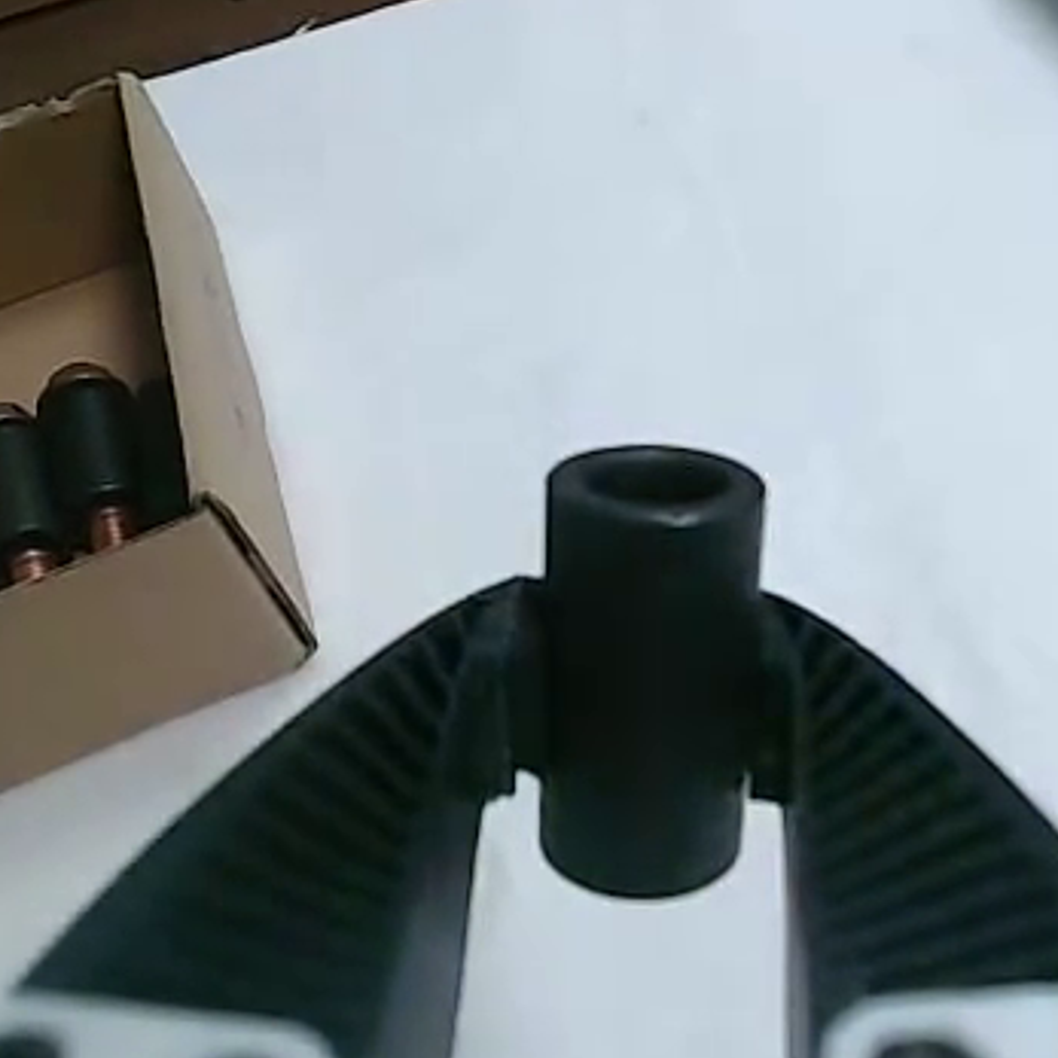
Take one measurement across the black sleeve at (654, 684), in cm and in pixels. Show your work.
Real size ≈ 4.4 cm
Opposite edges: (641, 899), (670, 445)
Size in the image = sqrt((670 - 641)^2 + (899 - 445)^2) = 455 px
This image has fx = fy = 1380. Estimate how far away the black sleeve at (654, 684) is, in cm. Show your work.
Depth = focal length * real size / size in the image = 1380 * 4.4 / 455 = 13.3 cm
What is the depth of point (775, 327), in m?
0.306
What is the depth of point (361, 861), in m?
0.095
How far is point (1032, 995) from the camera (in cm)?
8.2
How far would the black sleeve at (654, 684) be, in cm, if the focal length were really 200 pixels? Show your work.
Depth = focal length * real size / size in the image = 200 * 4.4 / 455 = 1.9 cm
